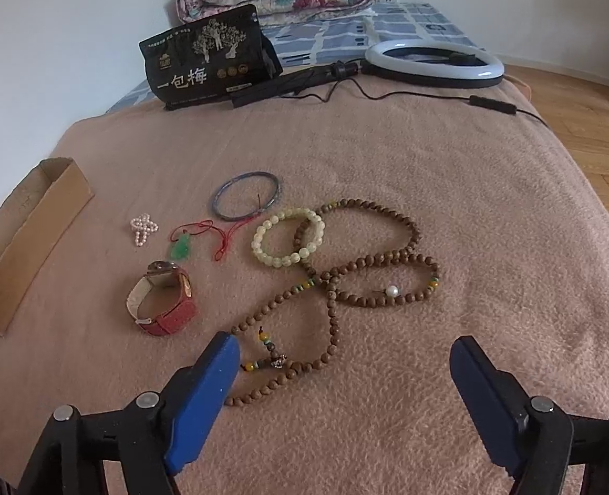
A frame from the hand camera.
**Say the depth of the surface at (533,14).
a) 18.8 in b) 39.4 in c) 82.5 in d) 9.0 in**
b

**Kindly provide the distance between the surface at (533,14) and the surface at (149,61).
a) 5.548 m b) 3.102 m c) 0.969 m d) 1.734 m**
d

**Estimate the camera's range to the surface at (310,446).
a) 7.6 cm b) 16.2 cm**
b

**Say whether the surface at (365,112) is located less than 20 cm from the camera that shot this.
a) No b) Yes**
a

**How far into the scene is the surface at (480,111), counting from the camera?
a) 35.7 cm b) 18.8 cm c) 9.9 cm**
a

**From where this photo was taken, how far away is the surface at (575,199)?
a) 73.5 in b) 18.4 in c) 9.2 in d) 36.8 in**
c

